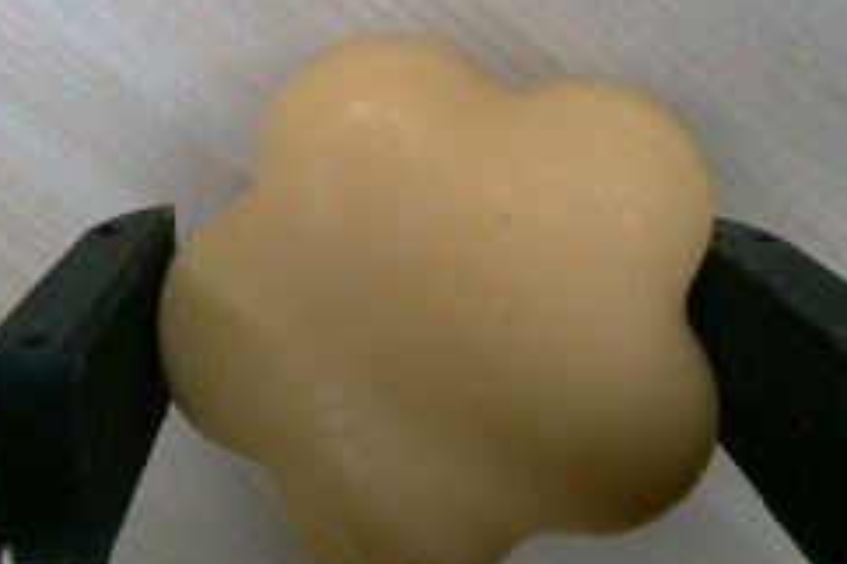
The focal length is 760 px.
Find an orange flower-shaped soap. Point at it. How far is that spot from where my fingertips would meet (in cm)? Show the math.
Where the fingertips would meet: pixel (415, 257), depth ≈ 11.2 cm
Orange flower-shaped soap: pixel (432, 348), depth ≈ 7.1 cm
Forward = object depth - fingertip depth = 7.1 - 11.2 = -4.1 cm
Right of the fingertips ≈ -0.2 cm
Down from the fingertips ≈ 0.6 cm
Distance = √(forward² + right² + down²) = √((-4.1)² + (-0.2)² + 0.6²) = 4.1 cm
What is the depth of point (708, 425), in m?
0.075
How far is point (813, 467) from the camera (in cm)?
6.8
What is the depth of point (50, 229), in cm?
11.9
